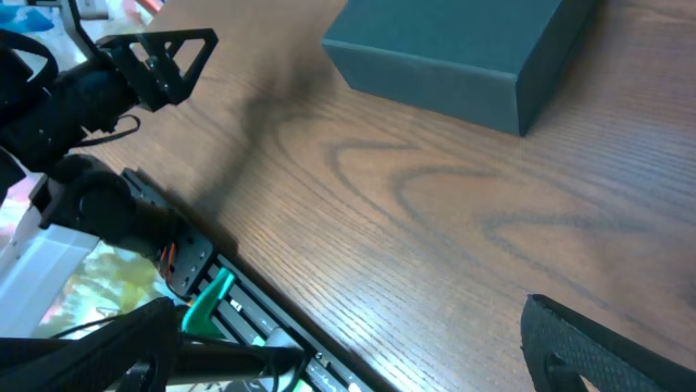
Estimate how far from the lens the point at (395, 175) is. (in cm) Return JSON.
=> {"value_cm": 36.2}
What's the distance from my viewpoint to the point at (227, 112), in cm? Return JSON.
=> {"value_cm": 53.8}
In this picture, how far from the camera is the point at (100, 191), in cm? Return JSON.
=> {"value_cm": 35.0}
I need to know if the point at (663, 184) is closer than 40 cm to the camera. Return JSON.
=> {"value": true}
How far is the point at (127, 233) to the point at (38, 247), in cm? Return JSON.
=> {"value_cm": 7.9}
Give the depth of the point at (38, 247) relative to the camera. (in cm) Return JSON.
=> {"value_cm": 32.0}
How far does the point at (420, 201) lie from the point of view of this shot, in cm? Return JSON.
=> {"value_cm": 33.9}
